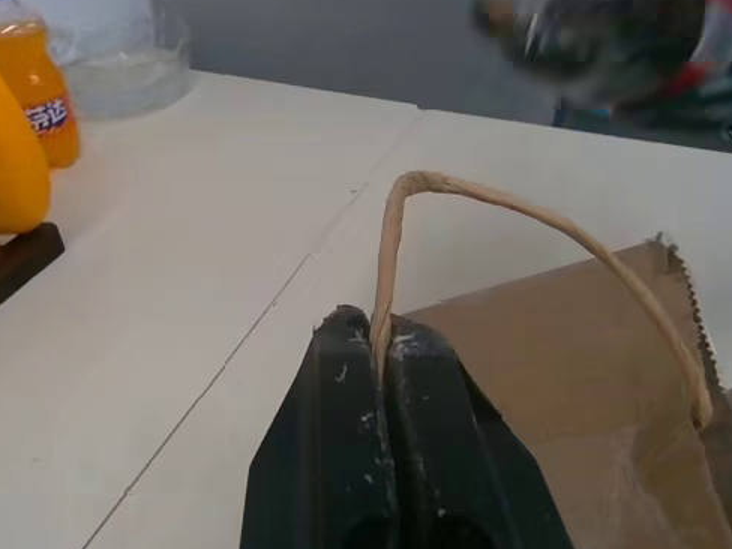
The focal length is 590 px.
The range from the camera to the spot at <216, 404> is 31.8 centimeters.
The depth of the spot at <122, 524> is 26.2 centimeters.
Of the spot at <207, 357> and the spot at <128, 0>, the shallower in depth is the spot at <207, 357>.
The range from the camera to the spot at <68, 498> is 27.1 centimeters.
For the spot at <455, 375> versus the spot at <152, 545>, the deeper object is the spot at <152, 545>.
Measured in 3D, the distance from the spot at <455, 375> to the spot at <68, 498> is 26.6 centimeters.
